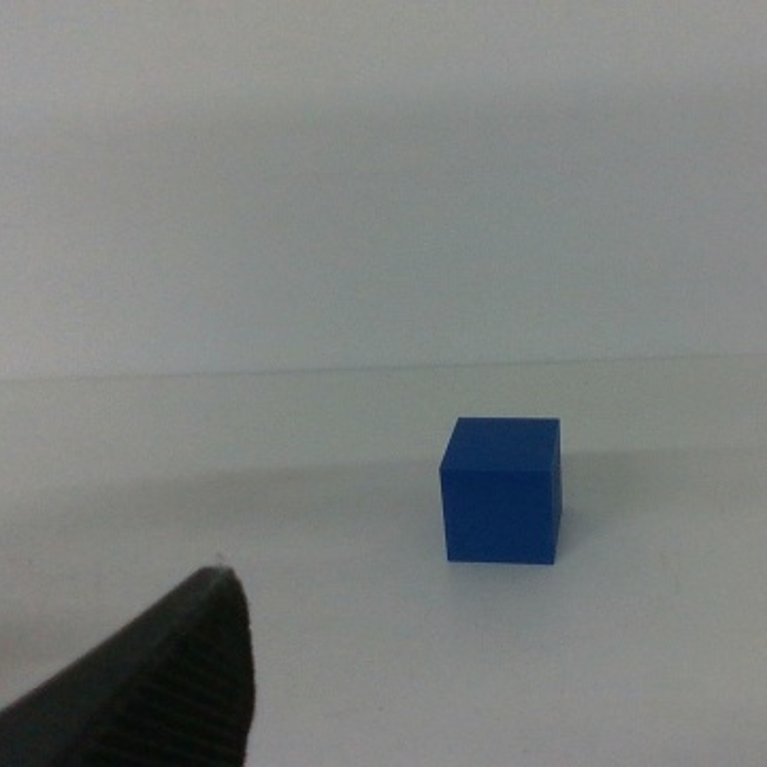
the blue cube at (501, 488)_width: 2.1 inches.
